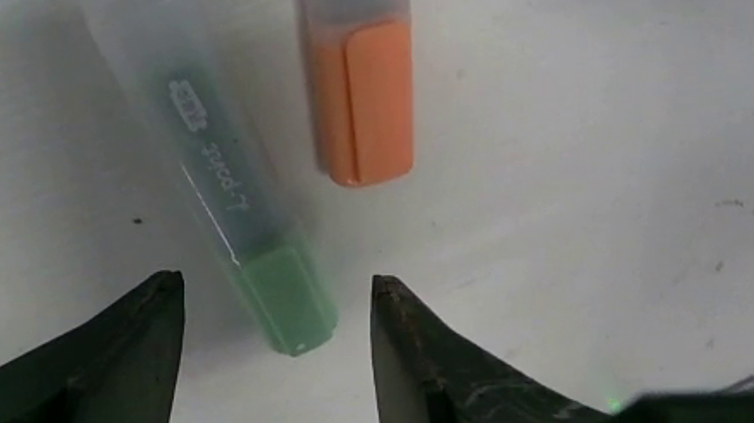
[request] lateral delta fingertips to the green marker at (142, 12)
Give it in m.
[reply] For the green marker at (142, 12): 0.029 m to the left.
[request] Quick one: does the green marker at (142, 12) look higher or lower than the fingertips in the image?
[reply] In the image, the green marker at (142, 12) appears higher than the fingertips.
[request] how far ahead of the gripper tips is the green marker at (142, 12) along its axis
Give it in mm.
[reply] That'd be 43 mm.
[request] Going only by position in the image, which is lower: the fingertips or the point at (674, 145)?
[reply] In the image, the fingertips appear lower than the point at (674, 145).
